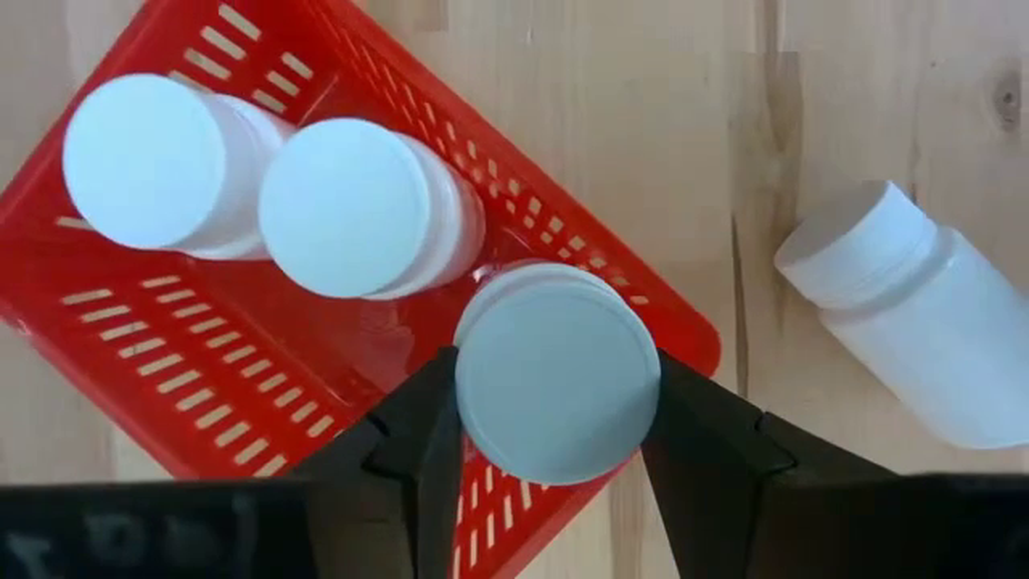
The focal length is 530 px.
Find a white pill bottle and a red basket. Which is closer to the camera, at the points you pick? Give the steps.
White pill bottle: at (557, 373), depth ≈ 8.9 cm
Red basket: at (153, 348), depth ≈ 14.8 cm
Depths: 8.9 < 14.8
Closer to the camera: white pill bottle
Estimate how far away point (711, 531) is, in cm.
7.2
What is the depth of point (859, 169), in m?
0.163
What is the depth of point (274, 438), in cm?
15.4
